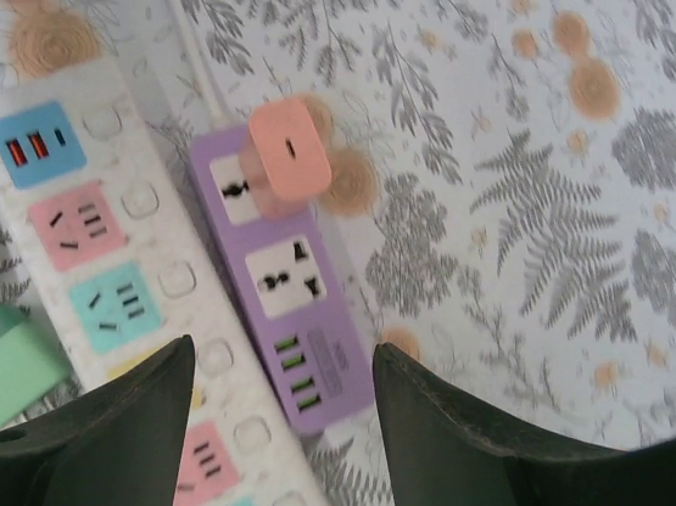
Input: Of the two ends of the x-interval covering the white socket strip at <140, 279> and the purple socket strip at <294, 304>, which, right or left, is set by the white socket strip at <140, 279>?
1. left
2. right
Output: 1
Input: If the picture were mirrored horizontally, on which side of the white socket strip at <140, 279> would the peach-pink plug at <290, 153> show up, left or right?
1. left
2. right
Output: 1
